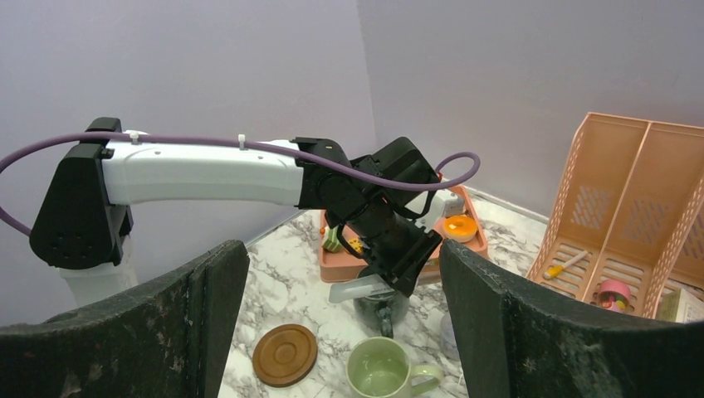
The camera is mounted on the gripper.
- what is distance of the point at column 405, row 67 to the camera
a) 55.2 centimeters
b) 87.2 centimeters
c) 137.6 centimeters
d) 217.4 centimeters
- b
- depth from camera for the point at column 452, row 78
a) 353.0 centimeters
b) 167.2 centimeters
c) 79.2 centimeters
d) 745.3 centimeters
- c
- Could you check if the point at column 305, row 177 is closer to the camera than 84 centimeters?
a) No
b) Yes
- b
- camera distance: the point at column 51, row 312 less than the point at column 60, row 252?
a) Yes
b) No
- b
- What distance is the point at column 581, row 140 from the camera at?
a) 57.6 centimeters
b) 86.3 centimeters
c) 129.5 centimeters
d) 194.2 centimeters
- a
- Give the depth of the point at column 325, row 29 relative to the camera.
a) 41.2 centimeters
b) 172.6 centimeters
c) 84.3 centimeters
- c
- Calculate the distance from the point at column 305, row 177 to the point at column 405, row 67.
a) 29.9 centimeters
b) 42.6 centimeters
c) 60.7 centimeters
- c
